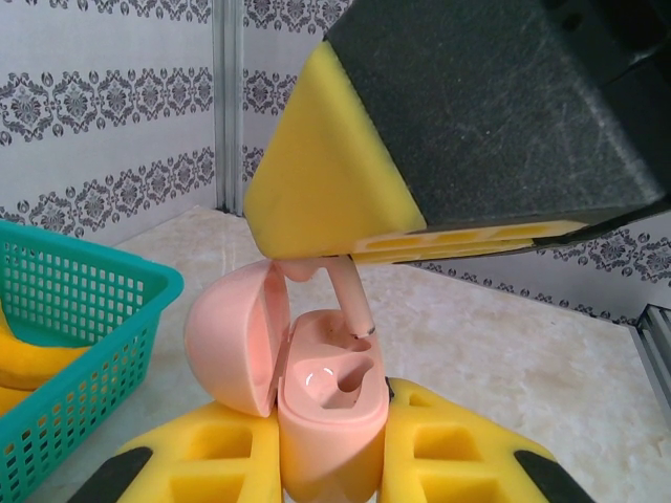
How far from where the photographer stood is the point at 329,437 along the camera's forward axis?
6.7 centimetres

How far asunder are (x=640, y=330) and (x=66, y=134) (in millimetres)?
806

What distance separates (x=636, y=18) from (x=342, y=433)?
79 millimetres

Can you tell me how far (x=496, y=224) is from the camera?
63mm

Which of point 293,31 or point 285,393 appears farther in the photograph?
point 293,31

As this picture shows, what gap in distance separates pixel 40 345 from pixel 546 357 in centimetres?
54.7

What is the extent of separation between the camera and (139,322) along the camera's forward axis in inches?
11.91

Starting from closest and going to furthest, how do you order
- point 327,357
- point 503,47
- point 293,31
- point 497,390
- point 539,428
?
point 503,47
point 327,357
point 539,428
point 497,390
point 293,31

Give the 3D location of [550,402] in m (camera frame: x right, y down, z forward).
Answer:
(0.226, 0.150, 0.415)

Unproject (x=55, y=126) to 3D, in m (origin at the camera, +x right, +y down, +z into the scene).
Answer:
(-0.321, -0.151, 0.478)

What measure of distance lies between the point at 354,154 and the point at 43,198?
1.794 ft

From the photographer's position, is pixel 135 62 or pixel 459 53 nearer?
pixel 459 53

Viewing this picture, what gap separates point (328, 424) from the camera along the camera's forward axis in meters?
0.067

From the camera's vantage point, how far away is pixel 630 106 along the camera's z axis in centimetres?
6.1

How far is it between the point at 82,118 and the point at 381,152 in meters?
0.563

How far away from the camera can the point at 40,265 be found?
402 mm

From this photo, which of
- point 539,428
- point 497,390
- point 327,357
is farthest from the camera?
point 497,390

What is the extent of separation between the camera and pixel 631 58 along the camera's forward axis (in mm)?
62

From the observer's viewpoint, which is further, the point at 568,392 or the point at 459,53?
the point at 568,392

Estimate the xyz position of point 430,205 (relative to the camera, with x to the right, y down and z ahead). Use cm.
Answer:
(1.5, -0.7, 6.2)

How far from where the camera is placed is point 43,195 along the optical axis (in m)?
0.486

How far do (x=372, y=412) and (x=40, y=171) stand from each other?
547 mm

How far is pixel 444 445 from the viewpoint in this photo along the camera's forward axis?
7.0cm
